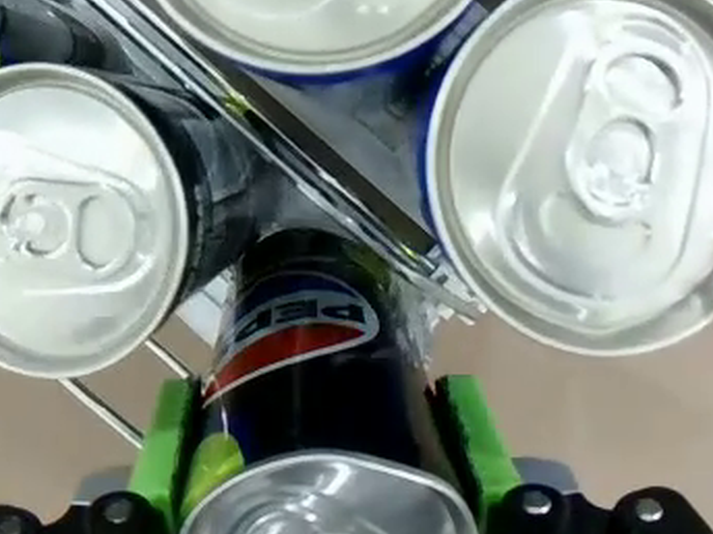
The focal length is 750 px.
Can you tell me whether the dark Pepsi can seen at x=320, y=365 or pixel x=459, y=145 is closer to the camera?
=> pixel x=459, y=145
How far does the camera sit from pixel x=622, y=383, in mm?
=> 248
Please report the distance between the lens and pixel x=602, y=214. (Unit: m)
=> 0.094
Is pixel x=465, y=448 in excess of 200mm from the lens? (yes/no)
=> no
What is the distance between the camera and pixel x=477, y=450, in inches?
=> 4.9
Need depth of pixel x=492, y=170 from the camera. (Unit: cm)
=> 9.3
